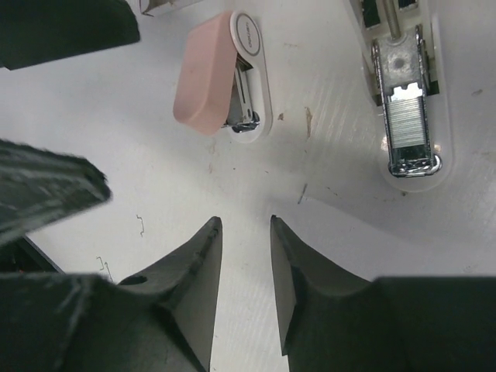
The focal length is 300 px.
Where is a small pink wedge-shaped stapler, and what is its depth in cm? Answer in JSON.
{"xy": [222, 85], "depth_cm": 13.7}
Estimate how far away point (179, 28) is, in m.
0.196
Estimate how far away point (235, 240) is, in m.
0.195
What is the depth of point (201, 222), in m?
0.210
